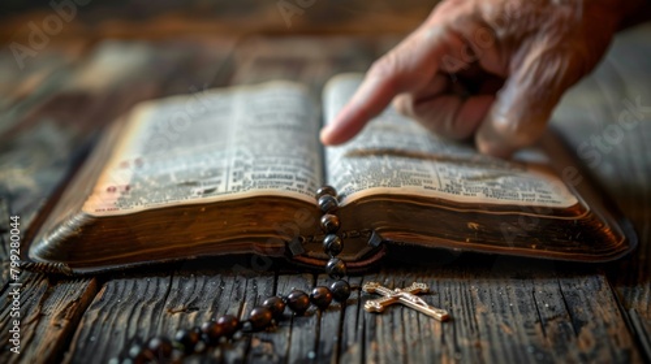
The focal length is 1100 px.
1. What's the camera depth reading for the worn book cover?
55.7 cm.
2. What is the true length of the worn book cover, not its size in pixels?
27.6 cm.
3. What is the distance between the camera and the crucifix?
49.5 cm.
